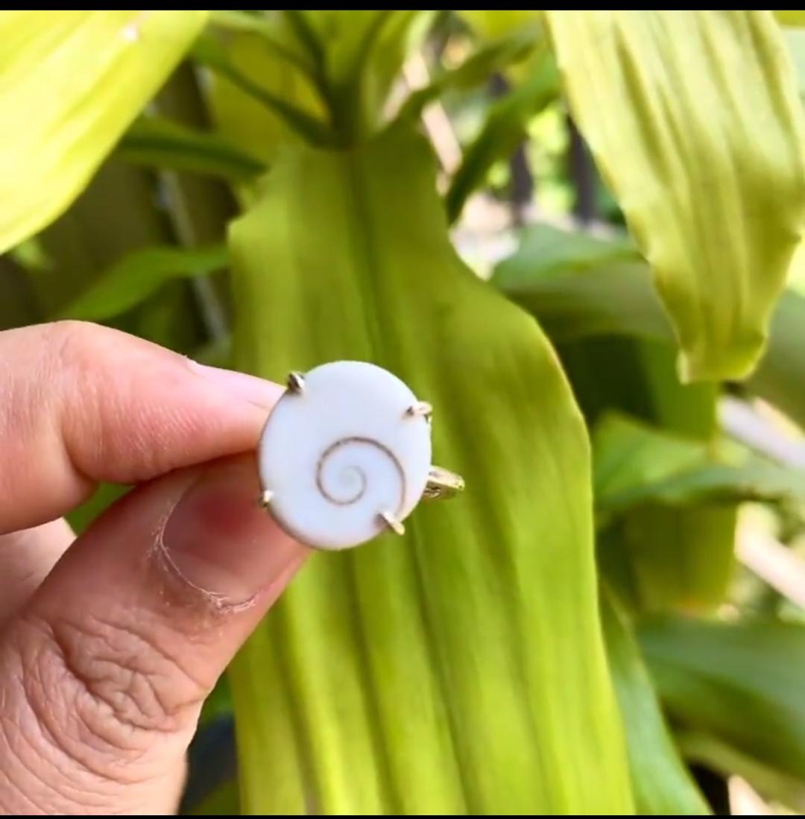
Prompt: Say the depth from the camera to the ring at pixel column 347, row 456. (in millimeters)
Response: about 130 millimeters

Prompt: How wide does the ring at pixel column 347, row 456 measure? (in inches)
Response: about 0.7 inches

